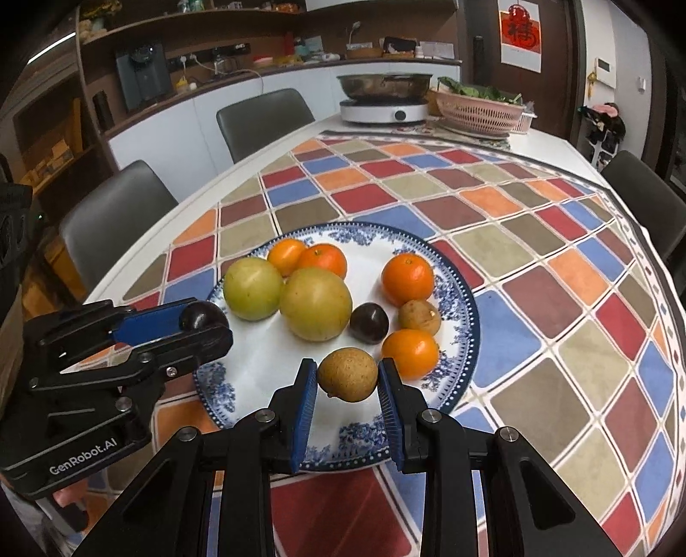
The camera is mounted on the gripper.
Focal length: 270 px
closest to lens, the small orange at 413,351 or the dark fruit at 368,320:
The small orange.
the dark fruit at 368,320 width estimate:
2.6 cm.
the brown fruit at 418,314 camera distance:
16.3 cm.
